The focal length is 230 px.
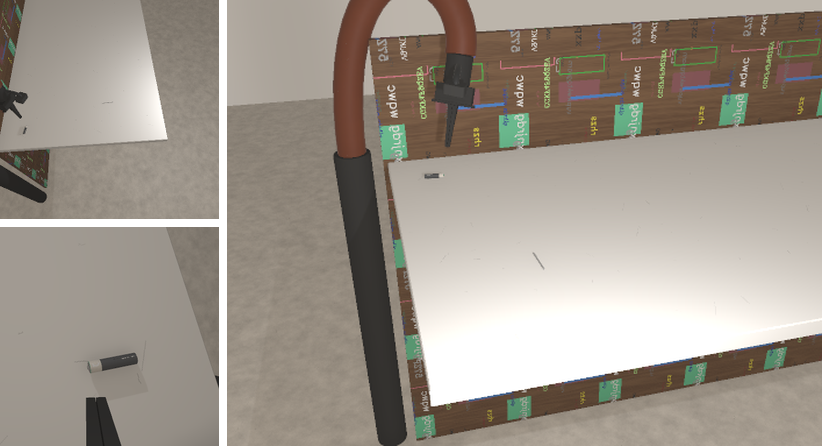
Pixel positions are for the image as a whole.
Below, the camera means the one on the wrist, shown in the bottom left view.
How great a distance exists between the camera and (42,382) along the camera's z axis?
0.20 meters

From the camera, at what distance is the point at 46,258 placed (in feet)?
0.64

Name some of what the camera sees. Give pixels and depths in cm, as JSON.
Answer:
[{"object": "battery", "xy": [112, 363], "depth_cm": 20.4}]

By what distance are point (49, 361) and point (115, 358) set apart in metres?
0.06

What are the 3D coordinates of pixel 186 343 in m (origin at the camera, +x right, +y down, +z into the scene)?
(0.074, 0.007, 0.237)

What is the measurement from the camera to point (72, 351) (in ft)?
0.67

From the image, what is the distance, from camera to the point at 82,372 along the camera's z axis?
0.21 meters

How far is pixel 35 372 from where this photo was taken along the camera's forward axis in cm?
19.4

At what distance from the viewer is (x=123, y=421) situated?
219 millimetres

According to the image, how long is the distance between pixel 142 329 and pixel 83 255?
0.282 ft

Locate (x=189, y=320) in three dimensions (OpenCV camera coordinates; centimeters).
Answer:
(7.7, -1.5, 23.8)

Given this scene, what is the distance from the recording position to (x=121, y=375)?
0.22m

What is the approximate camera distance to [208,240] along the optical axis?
4.387 ft
